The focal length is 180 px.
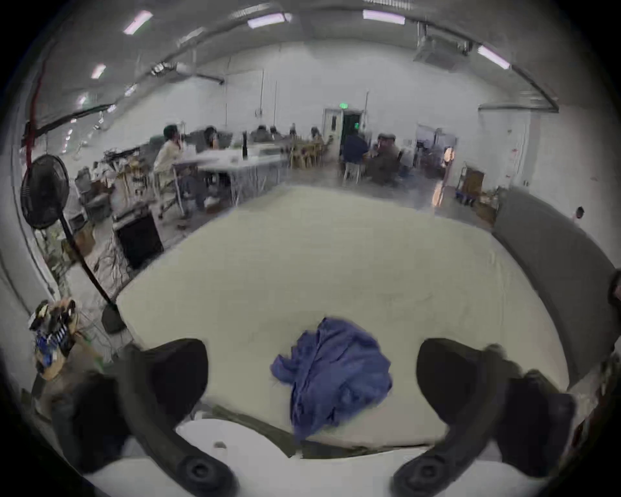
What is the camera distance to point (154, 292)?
1.526 ft

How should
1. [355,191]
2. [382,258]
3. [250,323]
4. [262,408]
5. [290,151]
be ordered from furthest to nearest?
[290,151], [355,191], [382,258], [250,323], [262,408]

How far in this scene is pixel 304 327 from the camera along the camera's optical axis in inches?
17.31

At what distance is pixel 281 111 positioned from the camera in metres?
5.93

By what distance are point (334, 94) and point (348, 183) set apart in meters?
4.38

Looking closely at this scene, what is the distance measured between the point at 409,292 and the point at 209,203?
7.079 ft

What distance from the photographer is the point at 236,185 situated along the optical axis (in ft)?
4.55

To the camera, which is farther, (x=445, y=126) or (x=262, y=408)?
(x=445, y=126)

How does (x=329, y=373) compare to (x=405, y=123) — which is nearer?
(x=329, y=373)

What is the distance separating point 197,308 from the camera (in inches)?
17.66

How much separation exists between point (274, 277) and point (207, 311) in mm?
236

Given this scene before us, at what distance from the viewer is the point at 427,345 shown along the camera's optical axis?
0.13 m

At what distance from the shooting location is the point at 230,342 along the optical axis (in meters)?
0.38

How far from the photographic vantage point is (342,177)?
14.049 ft

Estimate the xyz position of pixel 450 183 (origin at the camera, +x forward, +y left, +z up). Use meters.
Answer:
(5.600, -5.509, 2.594)

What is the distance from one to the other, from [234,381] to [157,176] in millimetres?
2479

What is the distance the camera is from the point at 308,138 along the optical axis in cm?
631.5

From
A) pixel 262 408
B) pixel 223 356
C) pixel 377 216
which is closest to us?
pixel 262 408

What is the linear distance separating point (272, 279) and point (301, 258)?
0.488 ft

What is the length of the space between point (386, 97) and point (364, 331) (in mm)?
7495

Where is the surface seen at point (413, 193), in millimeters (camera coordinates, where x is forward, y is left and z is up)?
(3954, -2513, 1363)

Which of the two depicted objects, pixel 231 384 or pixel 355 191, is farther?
pixel 355 191

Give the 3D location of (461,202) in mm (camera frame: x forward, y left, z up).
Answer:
(4281, -4577, 1434)
